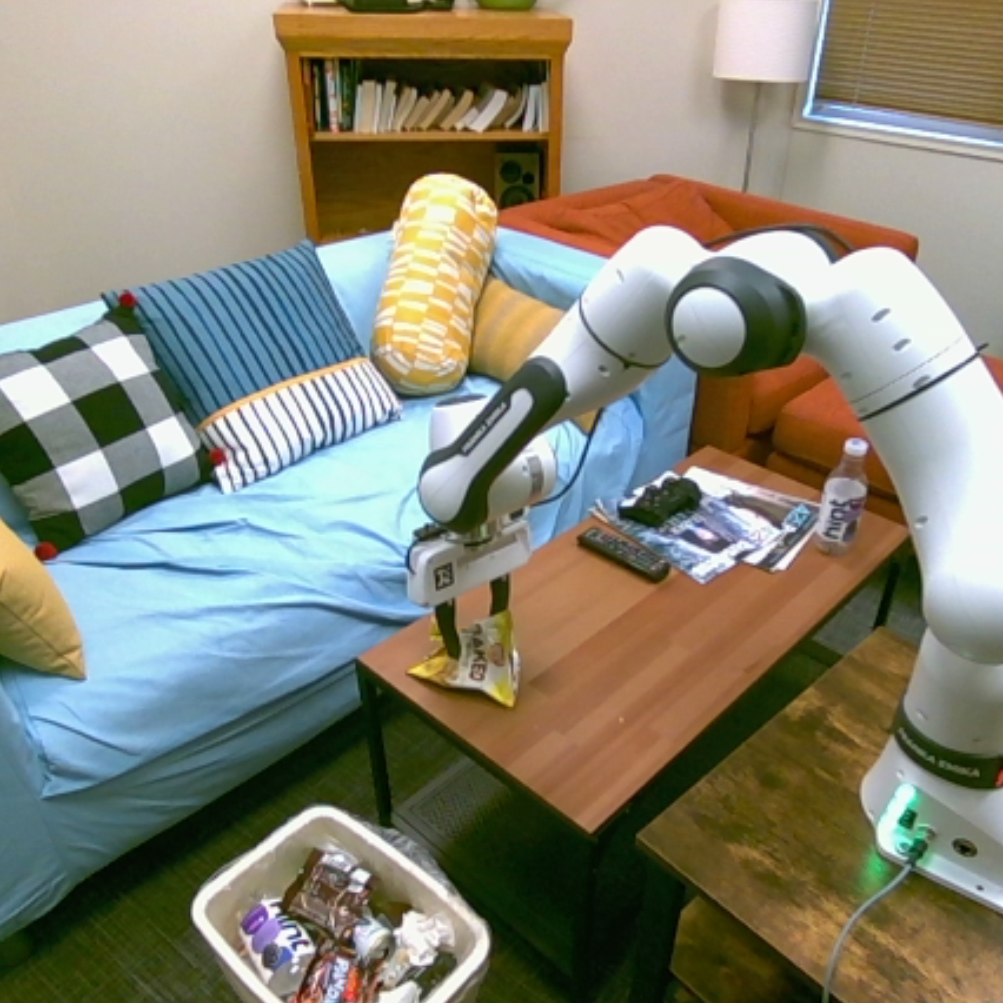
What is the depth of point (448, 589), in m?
1.213
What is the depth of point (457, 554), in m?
1.211
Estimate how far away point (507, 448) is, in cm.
99.2
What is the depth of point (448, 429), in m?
1.146
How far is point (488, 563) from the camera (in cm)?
125.6
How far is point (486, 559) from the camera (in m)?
1.251
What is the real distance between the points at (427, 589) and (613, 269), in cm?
47.6
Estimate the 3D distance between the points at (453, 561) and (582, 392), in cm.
34.8
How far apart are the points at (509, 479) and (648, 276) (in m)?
0.299
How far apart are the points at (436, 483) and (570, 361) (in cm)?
21.6
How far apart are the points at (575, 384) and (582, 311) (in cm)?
7.2
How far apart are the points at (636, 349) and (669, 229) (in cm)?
11.5
